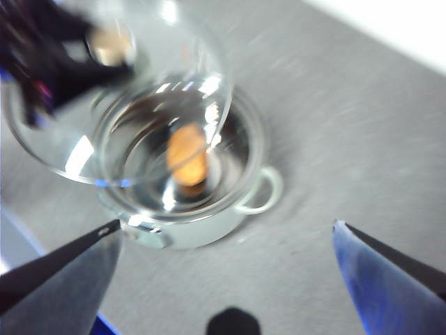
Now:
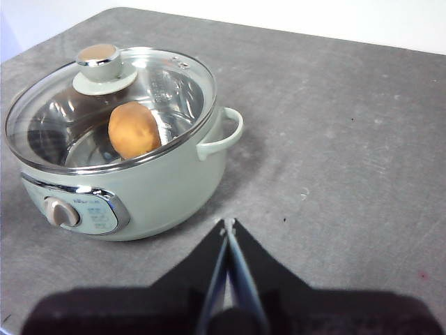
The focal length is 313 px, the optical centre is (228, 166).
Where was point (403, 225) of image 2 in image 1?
hidden
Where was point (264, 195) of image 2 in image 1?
[283, 225]
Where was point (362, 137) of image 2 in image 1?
[383, 185]
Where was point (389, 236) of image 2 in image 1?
hidden
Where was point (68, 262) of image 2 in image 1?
[124, 248]
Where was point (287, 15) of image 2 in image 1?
[358, 8]
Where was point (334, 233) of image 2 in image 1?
[329, 275]
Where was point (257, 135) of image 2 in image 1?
[292, 159]
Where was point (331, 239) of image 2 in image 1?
[325, 280]
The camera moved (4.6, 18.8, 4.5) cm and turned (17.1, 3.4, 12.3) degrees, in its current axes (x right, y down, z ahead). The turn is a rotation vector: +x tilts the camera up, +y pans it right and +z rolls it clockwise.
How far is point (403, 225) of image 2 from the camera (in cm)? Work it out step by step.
In image 1: hidden, so can't triangulate
Estimated depth ≈ 38.2 cm
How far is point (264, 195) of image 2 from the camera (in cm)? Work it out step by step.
In image 1: (283, 225)
Lens distortion: small
Without the rotation = (283, 225) rotated by (-17.1, -3.4, -12.3) degrees = (292, 316)
Parallax in y = 316 - 195 = 121 px
Pixels from centre = 316 - 166 = 150 px
Depth = (focal length × move down - pixels from centre × move ahead) / parallax = (313 × 18.8 - 150 × 4.5) / 121 = (5884.4 - 675) / 121 = 5209.4 / 121 = 43.1 cm
